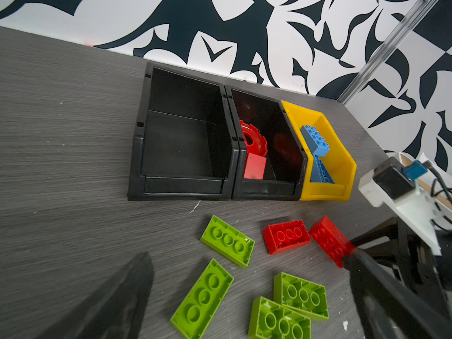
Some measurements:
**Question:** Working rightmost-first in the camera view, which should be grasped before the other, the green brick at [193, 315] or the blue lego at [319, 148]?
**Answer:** The blue lego

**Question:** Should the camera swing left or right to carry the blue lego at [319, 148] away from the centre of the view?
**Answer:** Left

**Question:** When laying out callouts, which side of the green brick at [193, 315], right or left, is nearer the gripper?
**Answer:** Right

